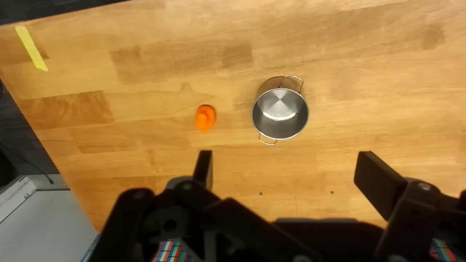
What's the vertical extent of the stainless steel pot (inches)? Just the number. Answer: 2.1
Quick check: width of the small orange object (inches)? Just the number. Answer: 1.5
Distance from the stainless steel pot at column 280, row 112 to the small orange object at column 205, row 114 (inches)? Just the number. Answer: 5.6
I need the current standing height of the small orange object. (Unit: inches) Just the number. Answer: 1.5
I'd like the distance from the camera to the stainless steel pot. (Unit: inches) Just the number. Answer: 20.0
